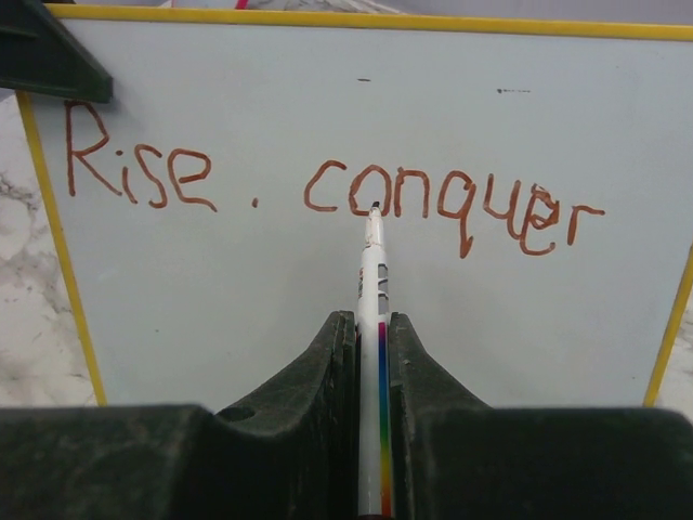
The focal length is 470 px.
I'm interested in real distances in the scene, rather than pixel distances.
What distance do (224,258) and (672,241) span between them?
240mm

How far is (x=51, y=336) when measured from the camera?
1.393ft

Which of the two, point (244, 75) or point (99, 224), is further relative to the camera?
point (99, 224)

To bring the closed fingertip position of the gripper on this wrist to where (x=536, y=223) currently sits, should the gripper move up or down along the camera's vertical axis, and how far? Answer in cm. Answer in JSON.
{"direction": "up", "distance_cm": 3.9}

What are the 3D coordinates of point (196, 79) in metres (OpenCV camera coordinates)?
(-0.073, -0.088, 0.236)

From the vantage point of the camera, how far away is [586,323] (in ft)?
0.800

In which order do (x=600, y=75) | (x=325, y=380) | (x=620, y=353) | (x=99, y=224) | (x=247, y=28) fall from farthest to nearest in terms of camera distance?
1. (x=99, y=224)
2. (x=620, y=353)
3. (x=247, y=28)
4. (x=600, y=75)
5. (x=325, y=380)

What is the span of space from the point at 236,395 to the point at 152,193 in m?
0.136

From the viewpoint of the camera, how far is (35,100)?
0.825 feet

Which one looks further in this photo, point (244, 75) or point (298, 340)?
point (298, 340)

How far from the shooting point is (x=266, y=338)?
288 mm

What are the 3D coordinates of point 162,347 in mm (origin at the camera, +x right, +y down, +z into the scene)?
(-114, 54, 302)

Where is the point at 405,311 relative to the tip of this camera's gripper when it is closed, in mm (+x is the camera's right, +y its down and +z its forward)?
(24, 9, 113)

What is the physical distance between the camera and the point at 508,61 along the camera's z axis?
20.9cm

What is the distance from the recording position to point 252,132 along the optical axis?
0.242 m

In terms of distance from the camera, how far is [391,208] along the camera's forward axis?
0.798ft

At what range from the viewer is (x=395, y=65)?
0.218 meters

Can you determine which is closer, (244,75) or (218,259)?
(244,75)

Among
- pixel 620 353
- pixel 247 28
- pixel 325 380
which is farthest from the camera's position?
pixel 620 353

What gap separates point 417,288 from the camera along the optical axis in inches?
10.10

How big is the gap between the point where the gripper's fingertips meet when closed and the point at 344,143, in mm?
118

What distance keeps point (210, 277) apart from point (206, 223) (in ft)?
0.108

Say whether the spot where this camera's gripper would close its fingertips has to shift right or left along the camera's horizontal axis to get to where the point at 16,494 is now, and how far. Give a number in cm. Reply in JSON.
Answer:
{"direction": "left", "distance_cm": 3.2}

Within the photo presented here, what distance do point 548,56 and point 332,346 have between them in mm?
176

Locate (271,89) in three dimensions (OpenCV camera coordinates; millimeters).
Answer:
(-36, -83, 232)

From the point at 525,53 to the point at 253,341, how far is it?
21.6 cm

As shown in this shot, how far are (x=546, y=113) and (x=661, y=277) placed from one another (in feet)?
0.348
